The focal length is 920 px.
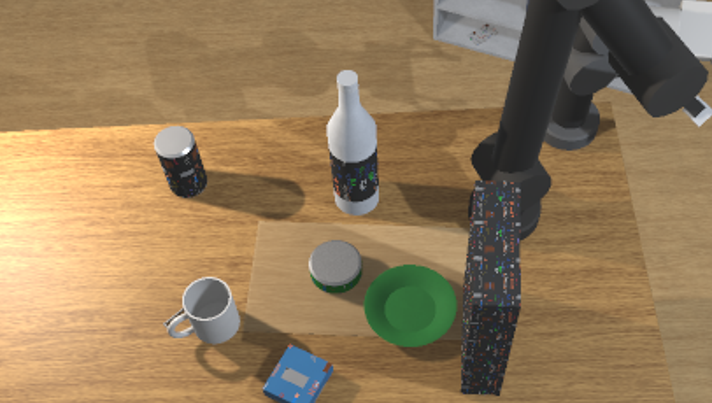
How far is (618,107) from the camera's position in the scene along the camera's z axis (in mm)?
2675

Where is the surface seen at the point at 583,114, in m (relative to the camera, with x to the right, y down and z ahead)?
(0.387, -0.147, 1.563)

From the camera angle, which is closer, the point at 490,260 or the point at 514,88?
the point at 490,260

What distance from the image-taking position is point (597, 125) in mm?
1594

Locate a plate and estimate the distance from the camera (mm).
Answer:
[411,305], 1446 mm

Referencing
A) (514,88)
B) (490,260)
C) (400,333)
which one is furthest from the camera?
(400,333)

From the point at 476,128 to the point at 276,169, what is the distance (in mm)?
363

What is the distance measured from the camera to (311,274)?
1460 millimetres

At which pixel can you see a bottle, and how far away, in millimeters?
[353, 149], 1402 millimeters

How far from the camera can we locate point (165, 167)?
1.520 m

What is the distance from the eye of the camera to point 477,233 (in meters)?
1.178

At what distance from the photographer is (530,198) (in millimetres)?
1427

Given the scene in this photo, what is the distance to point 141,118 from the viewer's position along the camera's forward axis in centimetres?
273.5

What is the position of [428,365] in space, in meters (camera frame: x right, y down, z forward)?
(0.112, 0.252, 1.393)

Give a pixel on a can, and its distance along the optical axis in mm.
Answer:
(181,162), 1503 mm

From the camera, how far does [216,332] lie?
1.399m

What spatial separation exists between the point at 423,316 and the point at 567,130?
427 mm

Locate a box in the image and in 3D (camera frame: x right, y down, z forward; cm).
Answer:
(491,286), at (17.0, 10.6, 113.4)

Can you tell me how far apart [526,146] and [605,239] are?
27.7 cm

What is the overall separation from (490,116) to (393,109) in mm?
1066
